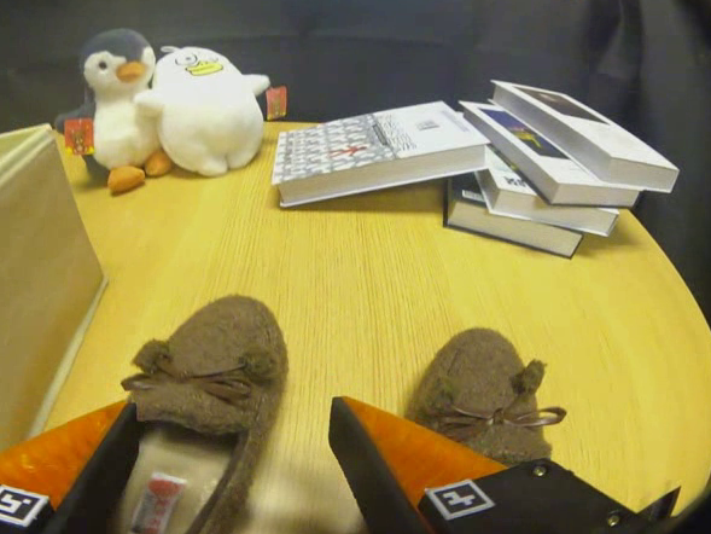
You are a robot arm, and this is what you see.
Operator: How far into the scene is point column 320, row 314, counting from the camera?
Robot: 330mm.
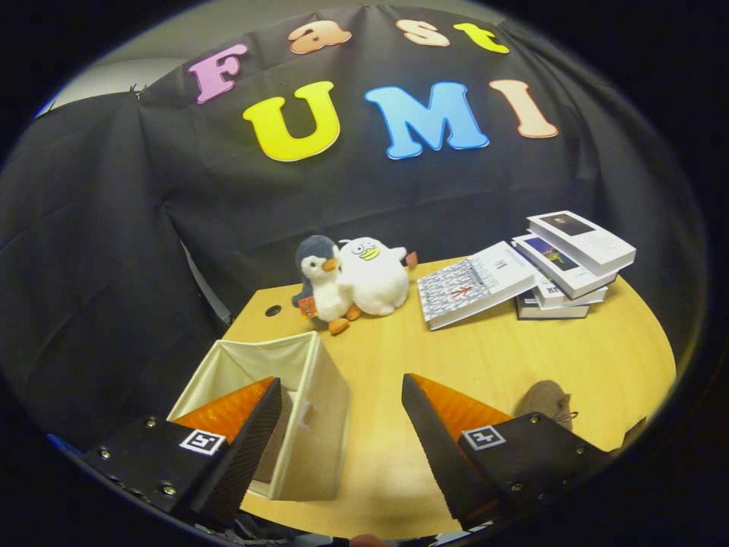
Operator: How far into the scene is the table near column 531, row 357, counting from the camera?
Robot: 351mm.
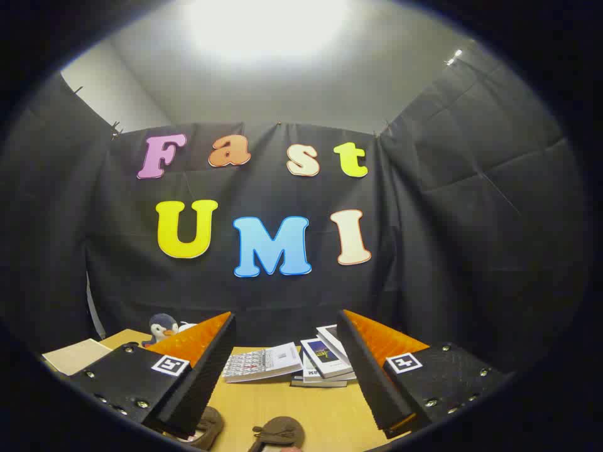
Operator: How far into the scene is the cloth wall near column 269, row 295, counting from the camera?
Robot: 885mm.
